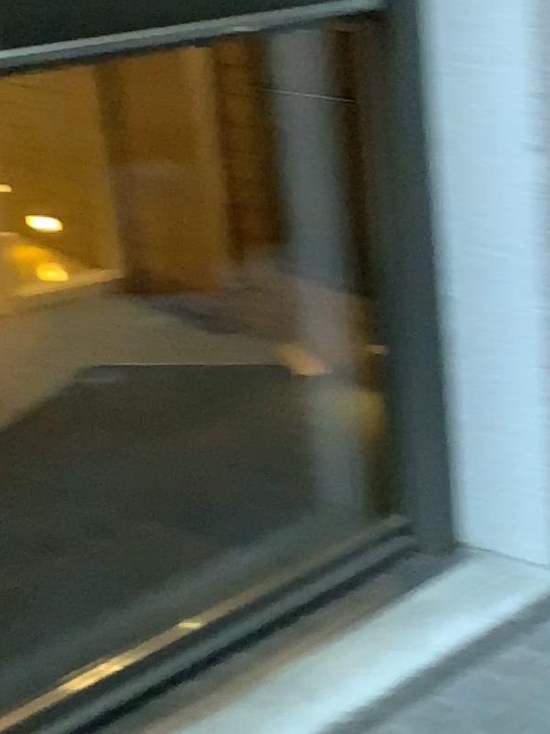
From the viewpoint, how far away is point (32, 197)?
476 centimetres

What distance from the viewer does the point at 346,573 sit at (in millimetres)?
2583

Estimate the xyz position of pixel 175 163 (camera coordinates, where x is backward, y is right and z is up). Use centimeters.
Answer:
(-439, -29, 61)

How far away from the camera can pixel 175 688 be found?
2303 mm

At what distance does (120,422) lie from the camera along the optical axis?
369 centimetres

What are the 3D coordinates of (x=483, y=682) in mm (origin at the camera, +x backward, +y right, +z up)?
(-2383, 344, -521)

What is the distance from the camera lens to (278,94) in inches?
151

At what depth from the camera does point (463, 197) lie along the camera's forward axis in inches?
96.8

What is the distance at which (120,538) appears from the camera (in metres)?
2.99

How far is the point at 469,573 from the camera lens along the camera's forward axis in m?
2.60

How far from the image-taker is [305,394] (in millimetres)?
3650
